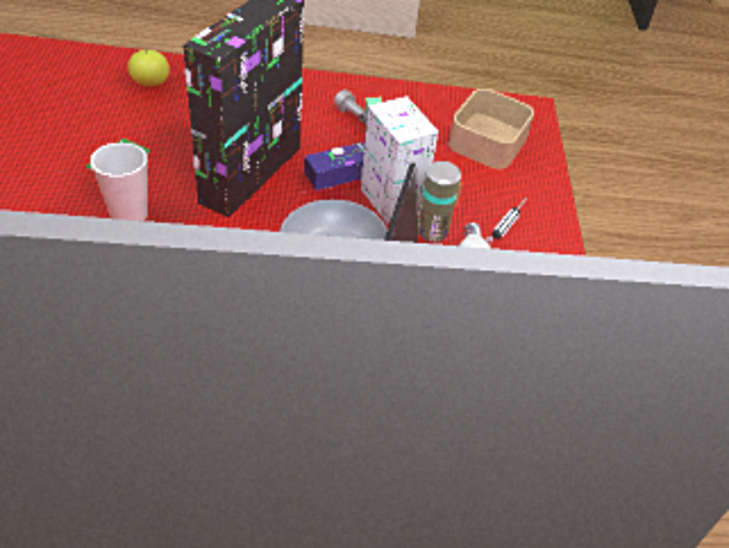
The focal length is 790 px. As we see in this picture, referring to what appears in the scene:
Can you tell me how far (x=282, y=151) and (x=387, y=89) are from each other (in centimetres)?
30.6

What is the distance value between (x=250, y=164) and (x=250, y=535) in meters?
0.62

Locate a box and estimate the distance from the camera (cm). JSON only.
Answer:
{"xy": [246, 98], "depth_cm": 116.5}

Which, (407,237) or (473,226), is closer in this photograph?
(407,237)

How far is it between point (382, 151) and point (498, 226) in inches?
9.09

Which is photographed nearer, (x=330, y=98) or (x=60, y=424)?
(x=60, y=424)

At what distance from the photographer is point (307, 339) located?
57.6 cm

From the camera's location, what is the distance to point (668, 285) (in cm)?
51.9

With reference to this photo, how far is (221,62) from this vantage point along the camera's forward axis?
3.500 feet

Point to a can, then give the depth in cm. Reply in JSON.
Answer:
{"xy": [439, 201], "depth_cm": 120.4}

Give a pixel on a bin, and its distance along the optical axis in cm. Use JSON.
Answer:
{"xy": [491, 121], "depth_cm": 149.8}

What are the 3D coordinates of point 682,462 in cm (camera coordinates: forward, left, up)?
(70.4, -29.2, -17.5)

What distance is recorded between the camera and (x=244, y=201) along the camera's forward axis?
1.30 m

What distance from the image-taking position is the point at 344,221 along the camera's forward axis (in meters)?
1.28

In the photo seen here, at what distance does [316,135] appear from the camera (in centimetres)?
143.1

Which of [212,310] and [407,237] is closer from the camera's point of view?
[212,310]

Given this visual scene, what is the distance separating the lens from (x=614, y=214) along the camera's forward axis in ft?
7.74

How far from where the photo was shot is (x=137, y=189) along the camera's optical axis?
1.20 metres

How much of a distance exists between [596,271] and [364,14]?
2.51 metres

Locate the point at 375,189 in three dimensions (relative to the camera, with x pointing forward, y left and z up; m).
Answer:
(1.293, -0.019, 0.137)
